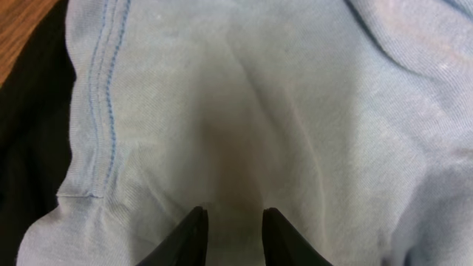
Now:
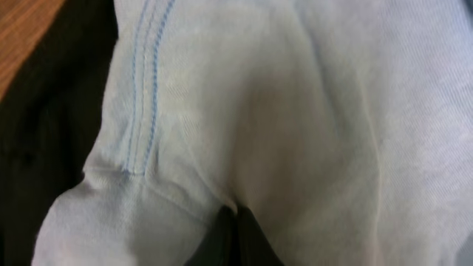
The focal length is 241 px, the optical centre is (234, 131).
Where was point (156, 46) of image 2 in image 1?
[108, 85]
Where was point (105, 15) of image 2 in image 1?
[60, 61]
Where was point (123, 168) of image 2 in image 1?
[88, 192]
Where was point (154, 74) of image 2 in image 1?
[109, 109]
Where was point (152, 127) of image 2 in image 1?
[112, 155]
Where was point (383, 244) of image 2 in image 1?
[327, 233]
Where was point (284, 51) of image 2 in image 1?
[220, 78]
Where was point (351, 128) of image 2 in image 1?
[285, 136]
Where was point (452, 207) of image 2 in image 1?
[378, 194]
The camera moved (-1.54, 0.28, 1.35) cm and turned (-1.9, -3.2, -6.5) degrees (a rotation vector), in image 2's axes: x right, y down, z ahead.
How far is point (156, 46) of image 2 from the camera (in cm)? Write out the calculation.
Same point in image 1: (108, 85)
Lens distortion: small
With the camera's turn undone = (108, 85) rotated by (1.9, 3.2, 6.5) degrees = (130, 65)
Disparity in x = 130 - 156 = -26 px
Pixels from centre = 130 - 234 = -104 px
Depth = (focal length * move right - pixels from centre * move ahead) / disparity = (241 * (-1.54) - (-104) * 1.35) / (-26) = (-371.14 - (-140.4)) / (-26) = -230.74 / (-26) = 8.9 cm
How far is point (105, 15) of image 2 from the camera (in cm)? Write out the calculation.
Same point in image 1: (60, 61)
Lens distortion: small
With the camera's turn undone = (60, 61) rotated by (1.9, 3.2, 6.5) degrees = (87, 37)
Disparity in y = 37 - 15 = 22 px
Pixels from centre = 37 - 131 = -94 px
Depth = (focal length * move down - pixels from centre * move ahead) / disparity = (241 * 0.28 - (-94) * 1.35) / 22 = (67.48 - (-126.9)) / 22 = 194.38 / 22 = 8.8 cm
